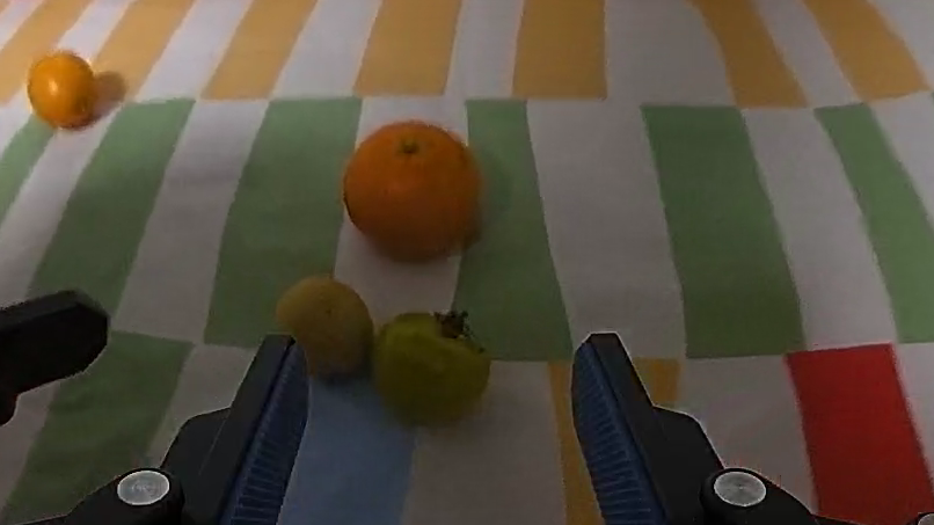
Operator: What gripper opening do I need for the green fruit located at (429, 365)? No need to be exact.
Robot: 0.03 m.
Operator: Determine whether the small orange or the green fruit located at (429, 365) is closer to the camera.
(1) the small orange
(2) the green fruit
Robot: 2
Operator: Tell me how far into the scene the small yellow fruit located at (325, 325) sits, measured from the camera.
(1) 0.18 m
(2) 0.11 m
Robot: 1
